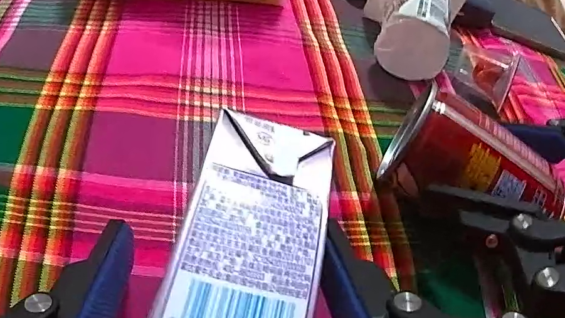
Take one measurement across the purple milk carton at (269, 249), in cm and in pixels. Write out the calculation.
Actual span ≈ 3.6 cm
Opposite edges: (181, 224), (322, 265)
Apparent span = √((322 - 181)² + (265 - 224)²) = 147 px
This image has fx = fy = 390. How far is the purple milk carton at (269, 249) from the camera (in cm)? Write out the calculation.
Depth = focal length × actual span / apparent span = 390 × 3.6 / 147 = 9.6 cm
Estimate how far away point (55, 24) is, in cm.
21.1
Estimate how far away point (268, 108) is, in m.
0.191
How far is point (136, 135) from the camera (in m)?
0.169
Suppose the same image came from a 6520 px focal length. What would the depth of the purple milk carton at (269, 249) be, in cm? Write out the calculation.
Depth = focal length × actual span / apparent span = 6520 × 3.6 / 147 = 159.7 cm
